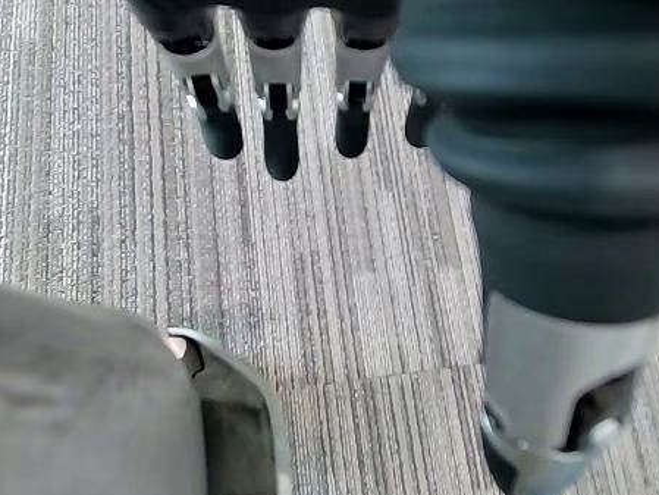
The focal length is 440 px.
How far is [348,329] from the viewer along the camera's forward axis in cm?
45.1

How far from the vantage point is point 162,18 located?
80 millimetres

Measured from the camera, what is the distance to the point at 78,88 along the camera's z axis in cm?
42.4

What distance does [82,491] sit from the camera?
0.293ft

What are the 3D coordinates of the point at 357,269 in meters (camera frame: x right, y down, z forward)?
(0.030, 0.023, 0.474)

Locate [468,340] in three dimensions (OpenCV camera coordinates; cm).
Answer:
(15.5, 10.2, 49.7)

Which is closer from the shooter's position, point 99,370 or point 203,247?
point 99,370

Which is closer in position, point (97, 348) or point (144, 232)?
point (97, 348)

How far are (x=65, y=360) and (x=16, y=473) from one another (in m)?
0.021

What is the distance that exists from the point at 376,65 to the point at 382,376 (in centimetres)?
37.0

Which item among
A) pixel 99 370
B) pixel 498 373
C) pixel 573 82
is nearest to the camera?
pixel 573 82

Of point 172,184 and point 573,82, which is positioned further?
point 172,184

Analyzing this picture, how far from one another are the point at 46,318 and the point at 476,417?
468 millimetres

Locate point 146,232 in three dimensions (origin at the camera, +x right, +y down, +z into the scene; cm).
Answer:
(-17.1, -1.4, 41.0)

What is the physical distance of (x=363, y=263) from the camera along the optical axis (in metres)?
0.479

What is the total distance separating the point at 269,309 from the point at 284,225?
89 mm

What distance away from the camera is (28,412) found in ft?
0.268

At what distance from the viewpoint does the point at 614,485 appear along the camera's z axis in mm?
511

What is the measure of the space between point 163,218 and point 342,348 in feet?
0.709

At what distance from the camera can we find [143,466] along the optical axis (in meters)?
0.104

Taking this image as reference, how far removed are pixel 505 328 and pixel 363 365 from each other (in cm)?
39.8

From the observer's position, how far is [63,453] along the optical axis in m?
0.086

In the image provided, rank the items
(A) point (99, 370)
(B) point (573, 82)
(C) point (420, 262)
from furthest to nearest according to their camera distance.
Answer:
(C) point (420, 262) > (A) point (99, 370) > (B) point (573, 82)
